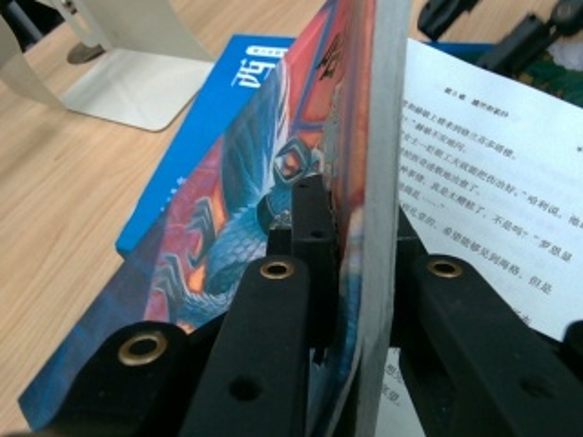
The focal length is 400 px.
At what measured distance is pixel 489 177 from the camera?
151 millimetres

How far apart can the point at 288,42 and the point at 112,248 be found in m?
0.17

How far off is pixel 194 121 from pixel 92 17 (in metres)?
0.21

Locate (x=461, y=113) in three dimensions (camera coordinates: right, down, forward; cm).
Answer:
(7.2, -4.4, 16.4)

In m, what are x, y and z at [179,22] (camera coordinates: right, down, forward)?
(-0.089, -0.156, 0.318)

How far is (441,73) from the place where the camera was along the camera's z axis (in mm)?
173

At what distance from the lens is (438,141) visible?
163 millimetres

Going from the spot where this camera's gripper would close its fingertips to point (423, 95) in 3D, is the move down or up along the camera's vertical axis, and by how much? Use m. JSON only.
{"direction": "up", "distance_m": 0.056}

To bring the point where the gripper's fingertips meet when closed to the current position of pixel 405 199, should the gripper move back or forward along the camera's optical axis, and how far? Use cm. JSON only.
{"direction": "forward", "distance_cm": 4.7}

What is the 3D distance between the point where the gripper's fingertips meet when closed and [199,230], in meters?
0.06

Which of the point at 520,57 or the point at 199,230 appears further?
the point at 520,57

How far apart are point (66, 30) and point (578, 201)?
50.7 centimetres

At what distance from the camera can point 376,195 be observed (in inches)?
2.88

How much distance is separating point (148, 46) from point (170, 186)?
0.21 meters

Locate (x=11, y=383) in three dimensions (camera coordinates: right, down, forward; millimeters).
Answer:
(-147, 87, 214)

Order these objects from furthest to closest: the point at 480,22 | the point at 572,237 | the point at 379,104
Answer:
the point at 480,22 → the point at 572,237 → the point at 379,104

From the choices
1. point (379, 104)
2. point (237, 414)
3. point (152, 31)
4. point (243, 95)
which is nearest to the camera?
point (237, 414)

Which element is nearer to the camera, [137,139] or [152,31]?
[137,139]

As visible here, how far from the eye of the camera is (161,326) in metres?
0.07

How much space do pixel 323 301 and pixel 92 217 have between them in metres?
0.23

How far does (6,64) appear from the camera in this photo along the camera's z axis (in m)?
0.30

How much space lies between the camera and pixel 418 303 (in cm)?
7.2

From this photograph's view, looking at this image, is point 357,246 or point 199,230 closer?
point 357,246

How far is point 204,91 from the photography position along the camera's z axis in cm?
25.5

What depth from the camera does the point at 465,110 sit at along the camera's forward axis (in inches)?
6.46

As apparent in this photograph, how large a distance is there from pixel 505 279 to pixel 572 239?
2.8 cm

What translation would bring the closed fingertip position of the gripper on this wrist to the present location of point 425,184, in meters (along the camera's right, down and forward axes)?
(0.039, -0.016, 0.047)
